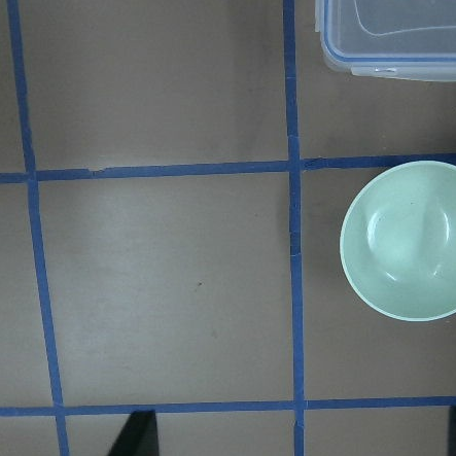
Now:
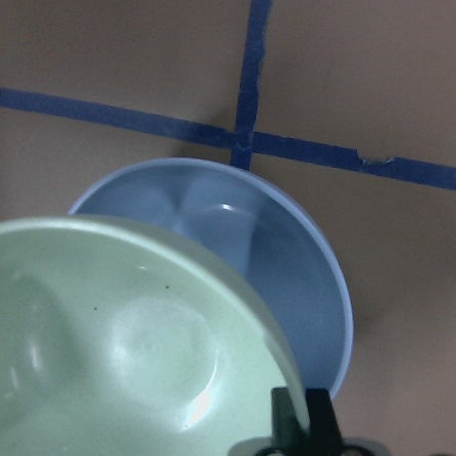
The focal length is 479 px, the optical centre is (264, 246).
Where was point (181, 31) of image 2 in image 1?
out of view
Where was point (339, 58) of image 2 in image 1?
[66, 128]
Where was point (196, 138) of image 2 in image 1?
[7, 180]
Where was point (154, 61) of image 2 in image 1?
out of view
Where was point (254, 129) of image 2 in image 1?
[36, 169]
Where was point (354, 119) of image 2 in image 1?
[81, 154]
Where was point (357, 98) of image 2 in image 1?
[80, 144]
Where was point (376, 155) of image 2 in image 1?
[97, 168]
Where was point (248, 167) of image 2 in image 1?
[38, 189]
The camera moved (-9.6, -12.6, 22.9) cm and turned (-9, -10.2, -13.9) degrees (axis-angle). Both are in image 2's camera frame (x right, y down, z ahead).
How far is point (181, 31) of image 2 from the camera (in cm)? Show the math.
Same point in image 1: out of view, so can't triangulate
Depth by eye ≈ 21.8 cm
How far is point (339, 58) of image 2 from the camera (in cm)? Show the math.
Same point in image 1: (66, 128)
Lens distortion: small
With the camera's turn undone = (66, 128) rotated by (9, 10.2, 13.9) degrees = (194, 18)
Shift in x = 194 − 339 = -145 px
Pixels from centre = 194 − 264 = -70 px
Depth = (focal length × move right − pixels from centre × move ahead) ÷ shift = (479 × (-9.6) − (-70) × 22.9) ÷ (-145) = (-4598.4 − (-1603)) ÷ (-145) = -2995.4 ÷ (-145) = 20.7 cm
